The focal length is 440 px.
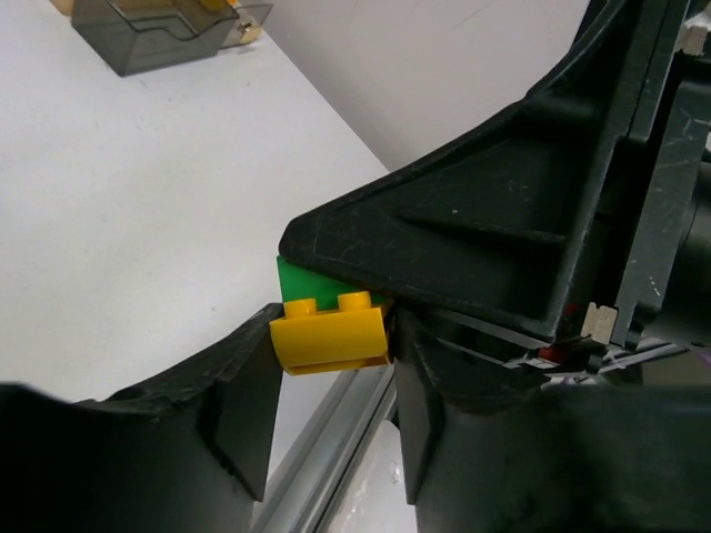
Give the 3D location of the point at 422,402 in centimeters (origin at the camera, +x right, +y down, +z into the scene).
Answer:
(1.4, 2.8, 9.2)

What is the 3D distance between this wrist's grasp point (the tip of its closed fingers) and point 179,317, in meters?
0.270

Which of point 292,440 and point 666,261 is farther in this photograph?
point 292,440

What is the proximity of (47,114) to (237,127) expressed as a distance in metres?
0.199

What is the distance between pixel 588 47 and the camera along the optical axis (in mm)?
113

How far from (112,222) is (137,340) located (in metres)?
0.109

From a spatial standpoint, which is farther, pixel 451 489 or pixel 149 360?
pixel 149 360

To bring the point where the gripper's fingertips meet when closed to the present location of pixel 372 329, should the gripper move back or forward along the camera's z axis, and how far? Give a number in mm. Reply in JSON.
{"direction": "back", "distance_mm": 30}

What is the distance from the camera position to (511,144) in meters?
0.120

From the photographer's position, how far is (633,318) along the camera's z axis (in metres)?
0.105

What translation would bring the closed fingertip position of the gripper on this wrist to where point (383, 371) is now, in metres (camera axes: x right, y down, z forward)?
(0.039, 0.102, 0.364)

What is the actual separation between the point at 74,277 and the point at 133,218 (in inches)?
3.05

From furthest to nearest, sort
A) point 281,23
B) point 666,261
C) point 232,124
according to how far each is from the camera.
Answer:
point 281,23
point 232,124
point 666,261

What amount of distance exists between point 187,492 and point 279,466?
0.335 meters

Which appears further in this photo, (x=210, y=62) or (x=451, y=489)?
(x=210, y=62)

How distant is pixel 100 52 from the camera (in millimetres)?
445

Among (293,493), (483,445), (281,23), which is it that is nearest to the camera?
(483,445)

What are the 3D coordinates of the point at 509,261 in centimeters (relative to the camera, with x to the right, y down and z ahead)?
(3.9, -0.2, 11.2)

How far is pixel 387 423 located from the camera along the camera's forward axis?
45.5cm

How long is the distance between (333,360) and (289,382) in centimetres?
30.6

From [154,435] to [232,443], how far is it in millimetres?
38

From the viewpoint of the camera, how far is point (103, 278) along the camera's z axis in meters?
0.350

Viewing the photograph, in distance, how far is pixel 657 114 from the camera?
0.111 m

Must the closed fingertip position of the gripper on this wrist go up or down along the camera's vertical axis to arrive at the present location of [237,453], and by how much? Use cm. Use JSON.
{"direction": "down", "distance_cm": 2.3}

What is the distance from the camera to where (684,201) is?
106 mm

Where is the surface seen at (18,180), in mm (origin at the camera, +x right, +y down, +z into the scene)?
(-268, -72, 343)

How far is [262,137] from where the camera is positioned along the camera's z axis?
54.9cm
